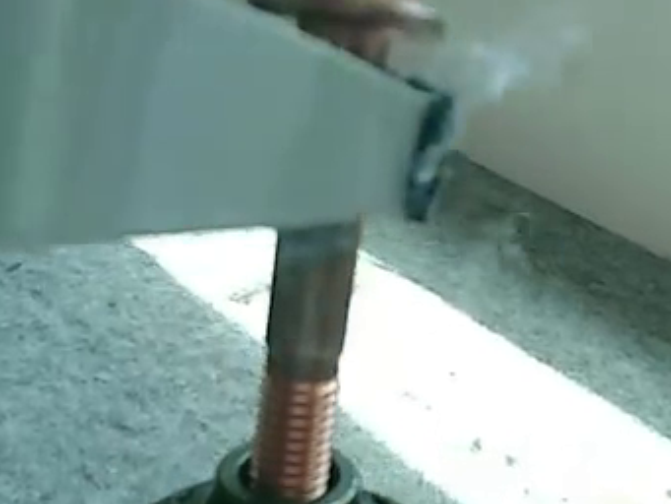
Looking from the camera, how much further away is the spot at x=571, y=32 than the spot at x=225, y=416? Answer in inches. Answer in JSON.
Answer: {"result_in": 7.2}
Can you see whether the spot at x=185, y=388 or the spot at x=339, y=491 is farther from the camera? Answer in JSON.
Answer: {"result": "spot at x=185, y=388"}
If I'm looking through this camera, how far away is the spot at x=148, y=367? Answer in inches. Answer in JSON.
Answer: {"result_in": 12.9}
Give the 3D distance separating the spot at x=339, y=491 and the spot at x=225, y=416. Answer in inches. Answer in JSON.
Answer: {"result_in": 8.1}
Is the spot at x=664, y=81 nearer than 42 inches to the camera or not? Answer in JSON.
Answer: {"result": true}
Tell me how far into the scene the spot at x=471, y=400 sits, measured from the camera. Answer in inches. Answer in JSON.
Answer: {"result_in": 13.6}
